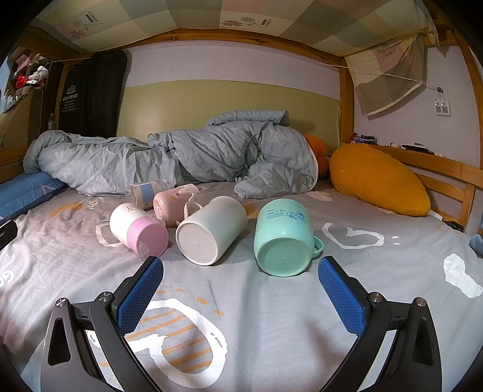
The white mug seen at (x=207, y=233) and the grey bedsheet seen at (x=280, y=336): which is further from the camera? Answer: the white mug
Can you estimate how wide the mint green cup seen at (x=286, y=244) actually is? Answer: 3.3 inches
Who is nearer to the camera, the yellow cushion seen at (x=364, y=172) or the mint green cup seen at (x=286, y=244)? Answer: the mint green cup
